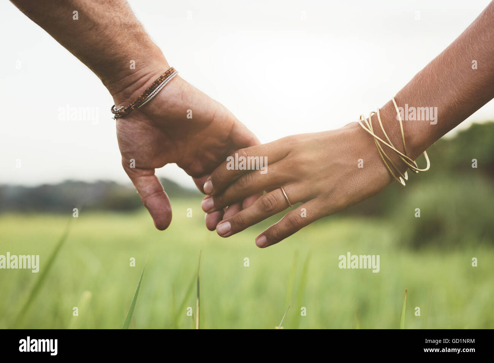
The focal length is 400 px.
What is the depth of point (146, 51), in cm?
32.7
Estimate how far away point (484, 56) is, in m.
0.28
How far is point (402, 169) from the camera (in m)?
0.30
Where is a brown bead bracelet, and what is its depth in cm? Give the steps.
Location: (146, 94)
Edges: (113, 119), (177, 70)
Apparent span = sqrt((177 - 113)^2 + (119 - 70)^2) = 81 px
Real span ≈ 6.7 cm
Depth = focal length * real span / apparent span = 400 * 6.7 / 81 = 33.1 cm
